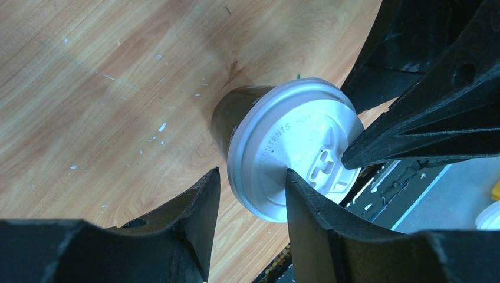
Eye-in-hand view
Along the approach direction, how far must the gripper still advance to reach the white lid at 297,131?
Approximately 0.4 in.

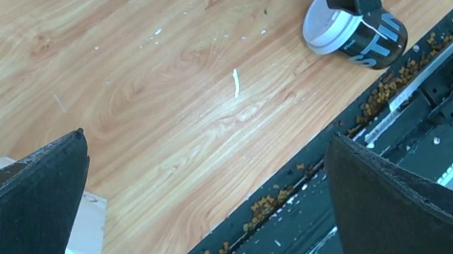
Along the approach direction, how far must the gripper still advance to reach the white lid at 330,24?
Approximately 10.0 in.

